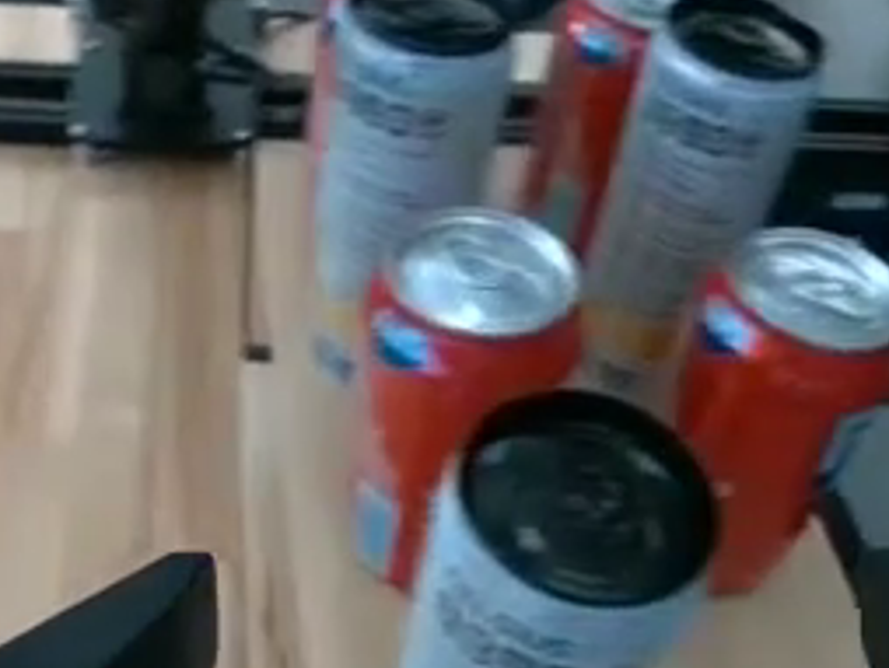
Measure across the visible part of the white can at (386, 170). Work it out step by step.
Physical size ≈ 5.4 cm
Endpoints: (323, 163), (483, 183)
Size in pixels = √((483 - 323)² + (183 - 163)²) = 161 px
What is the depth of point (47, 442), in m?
0.60
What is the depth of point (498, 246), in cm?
33.2
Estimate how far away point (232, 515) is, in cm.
58.5
